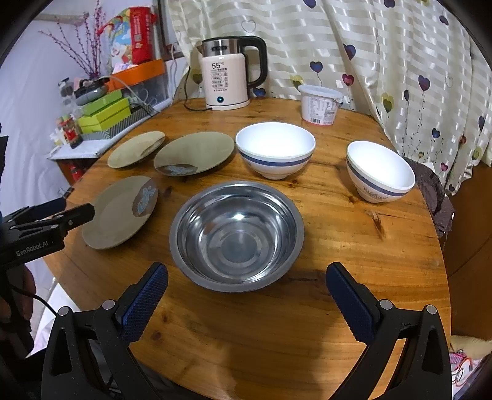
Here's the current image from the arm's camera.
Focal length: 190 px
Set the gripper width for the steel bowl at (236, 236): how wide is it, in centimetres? 12.8 centimetres
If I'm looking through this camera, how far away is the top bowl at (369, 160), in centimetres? 24.2 centimetres
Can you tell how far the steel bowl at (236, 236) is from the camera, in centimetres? 21.0 centimetres
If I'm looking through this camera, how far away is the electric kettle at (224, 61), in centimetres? 40.9 centimetres
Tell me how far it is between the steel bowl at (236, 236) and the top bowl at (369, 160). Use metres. 0.232 metres
